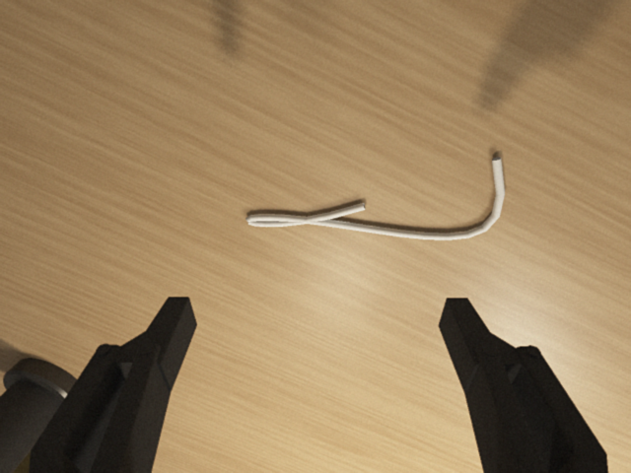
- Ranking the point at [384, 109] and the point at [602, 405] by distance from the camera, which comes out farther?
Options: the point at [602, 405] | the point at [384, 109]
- the point at [602, 405]
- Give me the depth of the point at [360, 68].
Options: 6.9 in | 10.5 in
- 6.9 in
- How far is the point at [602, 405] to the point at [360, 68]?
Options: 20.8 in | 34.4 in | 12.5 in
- 12.5 in
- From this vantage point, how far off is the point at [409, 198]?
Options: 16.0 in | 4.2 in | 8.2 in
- 8.2 in
